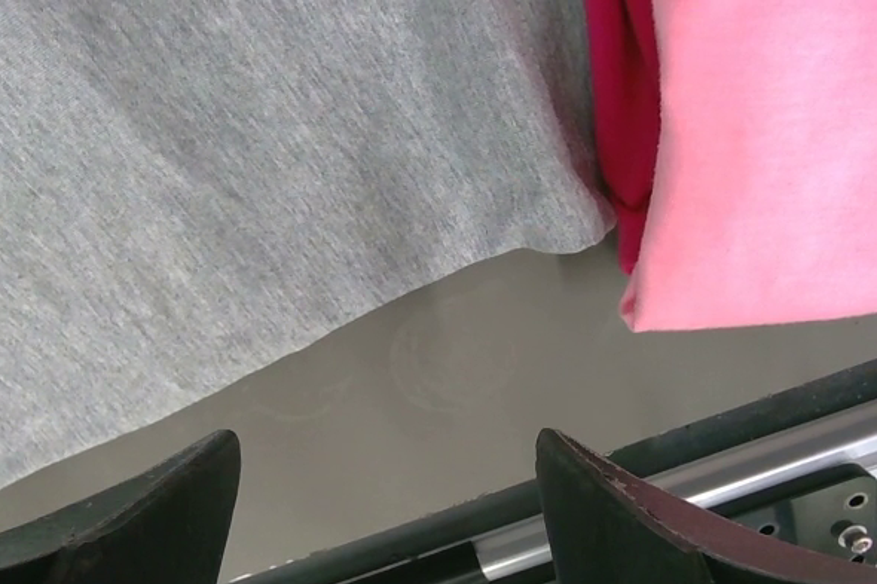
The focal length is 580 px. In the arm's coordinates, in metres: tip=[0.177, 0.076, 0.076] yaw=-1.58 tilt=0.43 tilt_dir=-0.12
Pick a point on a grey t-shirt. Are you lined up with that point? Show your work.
Grey t-shirt: pixel (179, 186)
Going straight down, the gripper lands at: (379, 336)
Error right in the image ~ -0.062 m
Error up in the image ~ 0.053 m
Image right, in the arm's axes = (cos(yaw), sin(yaw)) = (cos(-1.58), sin(-1.58)) = (-0.009, -1.000)
Image up, in the arm's axes = (-sin(yaw), cos(yaw)) = (1.000, -0.009)
Move = error right * image right + error up * image up = -0.062 * (-0.009, -1.000) + 0.053 * (1.000, -0.009) = (0.054, 0.062) m
Goal = tip + move = (0.177, 0.076) + (0.054, 0.062) = (0.231, 0.138) m
Length of the move = sqrt(0.054**2 + 0.062**2) = 0.082 m
Lined up (within 0.02 m)? 0.082 >= 0.02, so no
